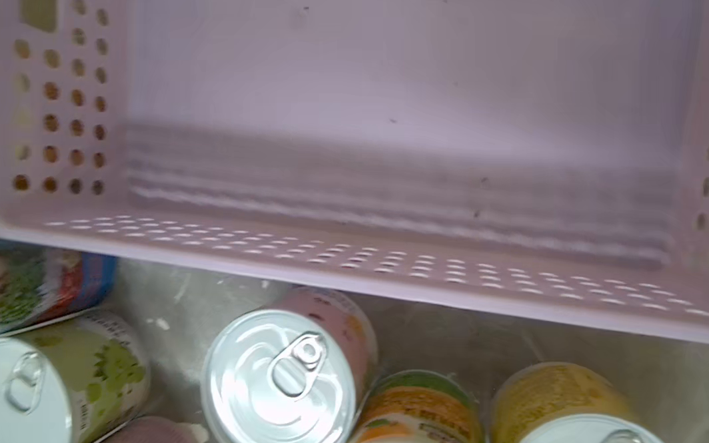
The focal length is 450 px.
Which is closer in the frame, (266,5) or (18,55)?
(18,55)

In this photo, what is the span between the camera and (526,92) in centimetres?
23.8

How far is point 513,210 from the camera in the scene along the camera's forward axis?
241 mm

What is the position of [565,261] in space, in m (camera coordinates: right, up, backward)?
(0.111, -0.020, -0.236)

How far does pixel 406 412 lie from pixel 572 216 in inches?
4.99

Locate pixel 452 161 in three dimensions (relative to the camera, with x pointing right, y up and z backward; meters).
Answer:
(0.053, 0.030, -0.247)

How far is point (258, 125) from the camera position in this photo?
26.8 cm

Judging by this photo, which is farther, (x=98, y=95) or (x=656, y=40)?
(x=98, y=95)

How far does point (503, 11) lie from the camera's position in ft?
0.79

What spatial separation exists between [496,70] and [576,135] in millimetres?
51

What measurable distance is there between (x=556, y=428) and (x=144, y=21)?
0.997ft

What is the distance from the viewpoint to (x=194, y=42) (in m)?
0.27

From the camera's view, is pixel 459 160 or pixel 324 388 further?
pixel 459 160

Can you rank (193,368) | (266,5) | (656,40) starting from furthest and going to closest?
(193,368)
(266,5)
(656,40)

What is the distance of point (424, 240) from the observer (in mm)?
251

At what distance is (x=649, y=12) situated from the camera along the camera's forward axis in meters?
0.23

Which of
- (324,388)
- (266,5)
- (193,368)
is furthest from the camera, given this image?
(193,368)

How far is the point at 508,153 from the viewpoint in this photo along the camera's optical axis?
241 millimetres

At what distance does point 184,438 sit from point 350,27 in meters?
0.26

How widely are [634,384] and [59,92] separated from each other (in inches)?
13.24

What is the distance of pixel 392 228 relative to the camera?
255 mm

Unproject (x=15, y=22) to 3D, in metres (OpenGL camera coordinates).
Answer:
(-0.161, 0.088, -0.218)

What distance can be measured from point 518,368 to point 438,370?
4.3cm
